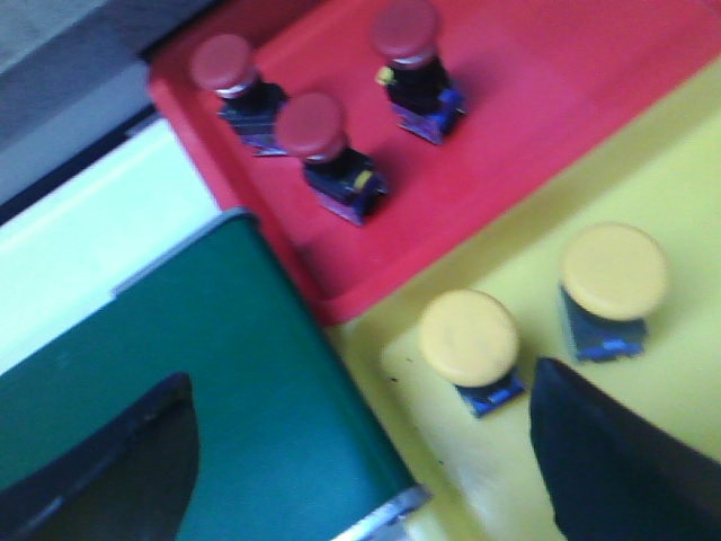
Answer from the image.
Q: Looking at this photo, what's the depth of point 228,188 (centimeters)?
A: 33.8 centimeters.
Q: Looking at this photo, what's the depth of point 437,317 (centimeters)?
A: 21.6 centimeters.
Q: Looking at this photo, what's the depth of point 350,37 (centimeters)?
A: 39.4 centimeters.
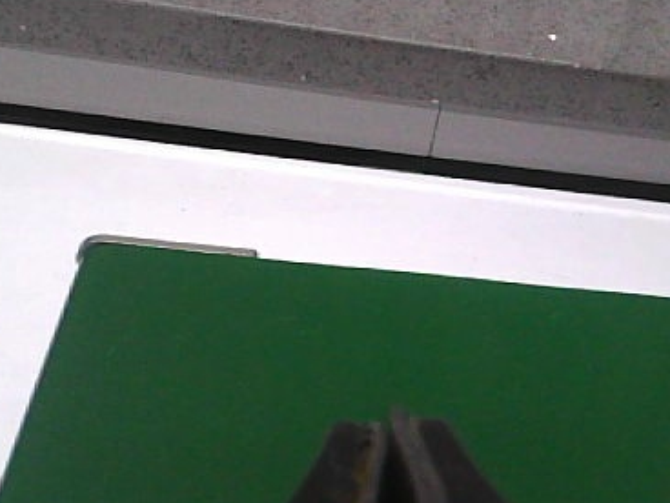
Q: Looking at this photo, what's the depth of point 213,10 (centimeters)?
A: 54.7 centimeters.
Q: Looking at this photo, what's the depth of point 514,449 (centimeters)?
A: 35.4 centimeters.
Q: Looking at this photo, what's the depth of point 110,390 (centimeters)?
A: 35.6 centimeters.
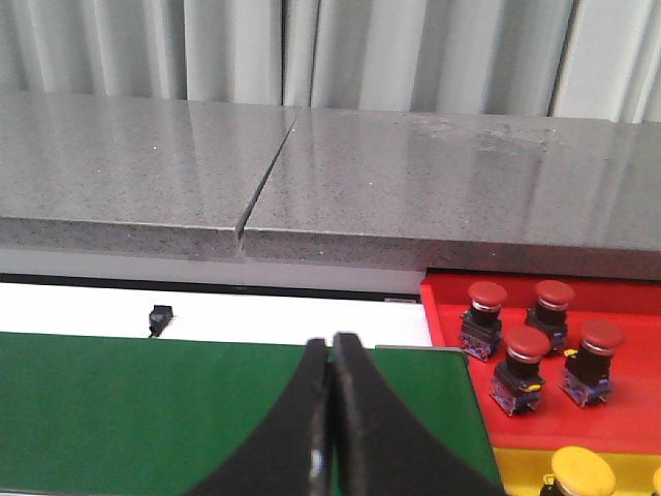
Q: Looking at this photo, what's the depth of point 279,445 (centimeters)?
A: 7.2 centimeters.
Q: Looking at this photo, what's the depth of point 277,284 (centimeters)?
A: 61.9 centimeters.
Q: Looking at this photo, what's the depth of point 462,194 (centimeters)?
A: 67.4 centimeters.
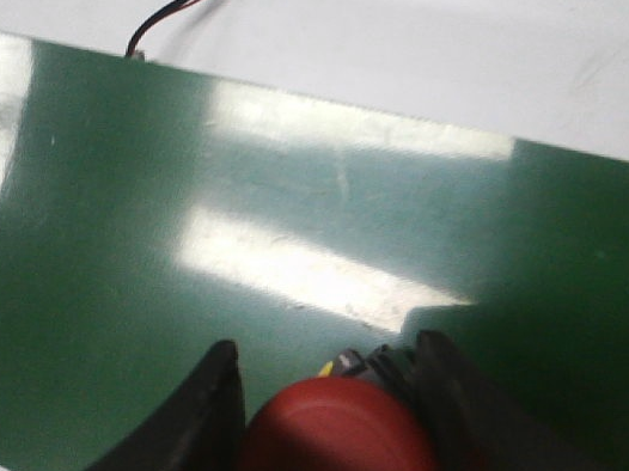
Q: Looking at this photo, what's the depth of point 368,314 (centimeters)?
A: 17.7 centimeters.
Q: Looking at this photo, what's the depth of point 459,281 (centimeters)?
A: 17.1 centimeters.
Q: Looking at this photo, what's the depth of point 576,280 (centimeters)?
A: 16.3 centimeters.
